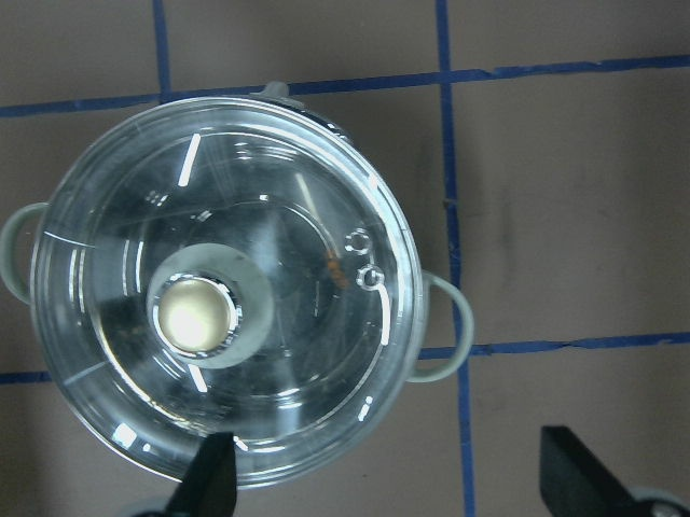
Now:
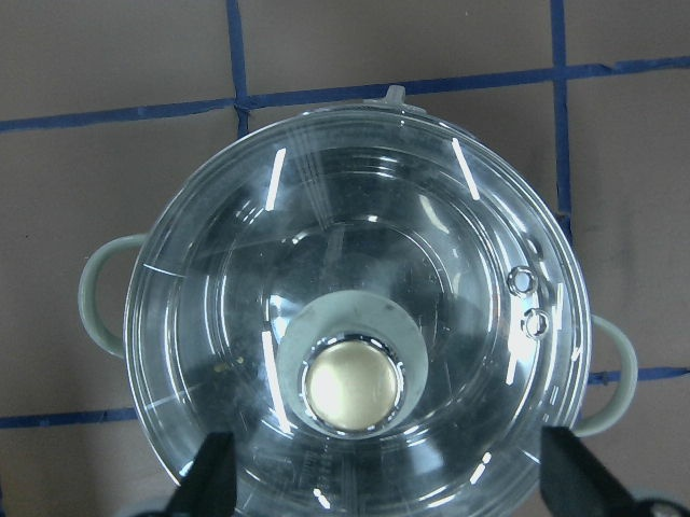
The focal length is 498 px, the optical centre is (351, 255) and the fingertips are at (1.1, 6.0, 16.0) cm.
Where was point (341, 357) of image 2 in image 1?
[186, 291]
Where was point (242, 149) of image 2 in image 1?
[130, 128]
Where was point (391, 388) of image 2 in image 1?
[227, 319]
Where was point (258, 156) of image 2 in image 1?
[146, 136]
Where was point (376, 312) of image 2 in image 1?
[228, 261]
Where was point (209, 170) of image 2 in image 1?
[102, 147]
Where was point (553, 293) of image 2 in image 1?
[391, 254]
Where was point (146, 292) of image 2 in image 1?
[52, 250]
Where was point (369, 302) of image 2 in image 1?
[223, 252]
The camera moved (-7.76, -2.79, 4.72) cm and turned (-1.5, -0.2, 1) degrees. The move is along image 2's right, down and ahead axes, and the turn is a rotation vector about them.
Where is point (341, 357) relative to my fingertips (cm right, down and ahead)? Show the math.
Same point in image 1: (186, 291)
Lens distortion: small
Corrected for the turn = (186, 291) rotated by (1.5, 0.2, -1) degrees = (189, 281)
Disparity in x = 189 - 341 = -152 px
Pixels from centre = 189 - 351 = -162 px
Depth = (focal length * move right - pixels from centre * move ahead) / disparity = (498 * (-7.76) - (-162) * 4.72) / (-152) = (-3864.48 - (-764.64)) / (-152) = -3099.84 / (-152) = 20.4 cm
Right of the camera = (x - centre x) * depth / focal length = (341 - 351) * 20.4 / 498 = -0.4 cm
Down from the camera = (y - centre y) * depth / focal length = (357 - 255) * 20.4 / 498 = 4.2 cm
Offset = (right, down, depth) - fingertips = (-0.4, 4.2, 20.4) - (1.1, 6.0, 16.0) = (-1.5, -1.8, 4.4) cm
Between the fingers? no
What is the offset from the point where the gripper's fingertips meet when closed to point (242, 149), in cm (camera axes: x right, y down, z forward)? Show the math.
Same point in image 1: (130, 128)
Lens distortion: small
Corrected for the turn = (130, 128) rotated by (1.5, 0.2, -1) degrees = (128, 118)
Disparity in x = 128 - 242 = -114 px
Pixels from centre = 128 - 351 = -223 px
Depth = (focal length * move right - pixels from centre * move ahead) / disparity = (498 * (-7.76) - (-223) * 4.72) / (-114) = (-3864.48 - (-1052.56)) / (-114) = -2811.92 / (-114) = 24.7 cm
Right of the camera = (x - centre x) * depth / focal length = (242 - 351) * 24.7 / 498 = -5.4 cm
Down from the camera = (y - centre y) * depth / focal length = (149 - 255) * 24.7 / 498 = -5.3 cm
Offset = (right, down, depth) - fingertips = (-5.4, -5.3, 24.7) - (1.1, 6.0, 16.0) = (-6.5, -11.3, 8.7) cm
Between the fingers? no
